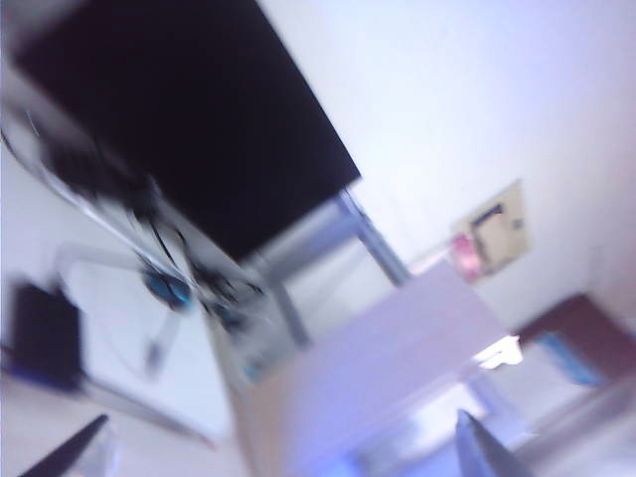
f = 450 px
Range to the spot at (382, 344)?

82.3 cm

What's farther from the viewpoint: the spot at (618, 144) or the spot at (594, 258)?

the spot at (594, 258)

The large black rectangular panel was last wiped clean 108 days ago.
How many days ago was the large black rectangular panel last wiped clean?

108 days

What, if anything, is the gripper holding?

Nothing

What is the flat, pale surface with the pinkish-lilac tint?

It looks like a tabletop or desk surface.

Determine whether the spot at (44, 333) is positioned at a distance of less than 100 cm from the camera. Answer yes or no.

yes

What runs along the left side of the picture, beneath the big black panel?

Tangled cables

